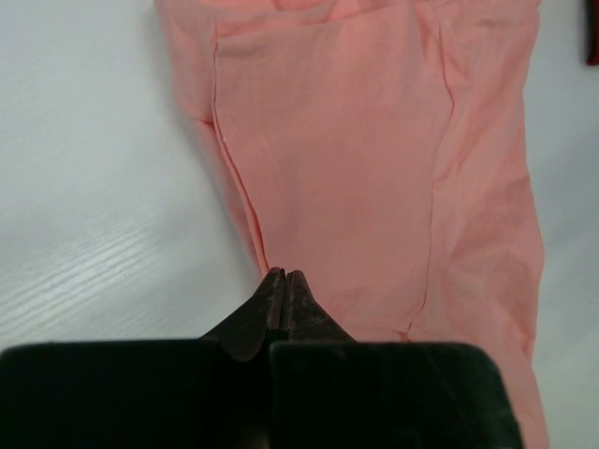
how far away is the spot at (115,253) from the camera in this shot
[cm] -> 20.1 centimeters
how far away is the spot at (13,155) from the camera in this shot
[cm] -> 18.4 centimeters
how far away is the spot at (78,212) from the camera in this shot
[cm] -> 19.4 centimeters
